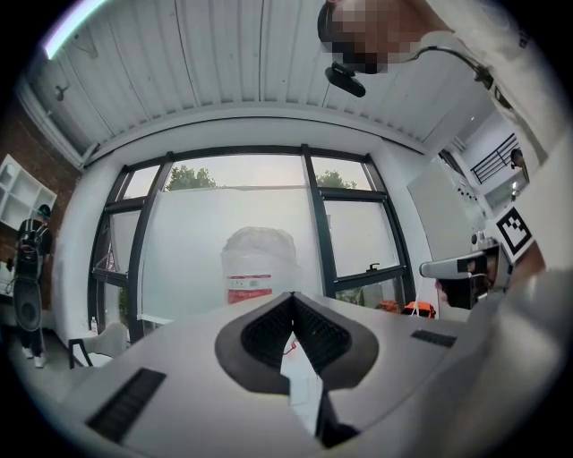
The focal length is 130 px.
is the camera less than 300 centimetres away from point <409, 218>
True or false? -> true
Quick one: depth of point <252, 207>? -> I'd say 117.3 centimetres.
If you measured straight from point <410, 174> to point <412, 241> with a ruler, what would you get? -> It's about 80.6 centimetres.
